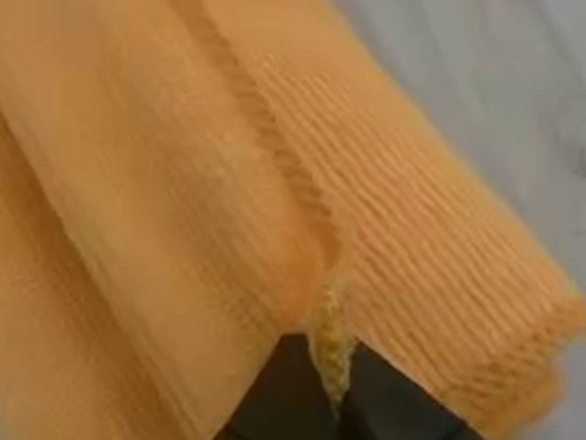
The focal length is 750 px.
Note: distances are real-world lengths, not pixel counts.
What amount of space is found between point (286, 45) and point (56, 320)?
7.0 cm

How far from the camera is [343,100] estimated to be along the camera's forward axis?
0.448ft

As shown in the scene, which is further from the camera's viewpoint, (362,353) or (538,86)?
(538,86)

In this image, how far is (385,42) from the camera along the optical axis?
0.186 meters

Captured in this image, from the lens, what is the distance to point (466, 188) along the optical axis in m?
0.133

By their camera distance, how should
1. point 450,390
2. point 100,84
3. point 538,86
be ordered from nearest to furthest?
point 450,390, point 100,84, point 538,86

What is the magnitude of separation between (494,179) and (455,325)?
6.2 centimetres

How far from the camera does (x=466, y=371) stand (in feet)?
0.393

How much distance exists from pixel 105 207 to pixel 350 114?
4.7 centimetres

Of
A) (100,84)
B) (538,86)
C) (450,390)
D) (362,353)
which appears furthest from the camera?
(538,86)

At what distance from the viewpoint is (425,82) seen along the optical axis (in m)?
0.183

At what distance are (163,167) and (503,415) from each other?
0.072 m

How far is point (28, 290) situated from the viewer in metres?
0.148

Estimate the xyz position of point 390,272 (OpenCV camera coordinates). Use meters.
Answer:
(0.016, 0.009, 0.124)

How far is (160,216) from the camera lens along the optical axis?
131 mm

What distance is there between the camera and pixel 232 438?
0.071 metres

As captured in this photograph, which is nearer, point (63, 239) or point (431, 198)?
point (431, 198)

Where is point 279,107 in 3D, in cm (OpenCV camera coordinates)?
(-0.3, -2.0, 13.2)

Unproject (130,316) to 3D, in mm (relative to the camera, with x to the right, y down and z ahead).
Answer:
(-28, 17, 129)

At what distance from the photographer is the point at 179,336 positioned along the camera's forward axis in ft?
0.409

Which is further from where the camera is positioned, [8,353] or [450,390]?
[8,353]

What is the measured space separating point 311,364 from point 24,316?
0.078m

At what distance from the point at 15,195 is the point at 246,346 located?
67 mm
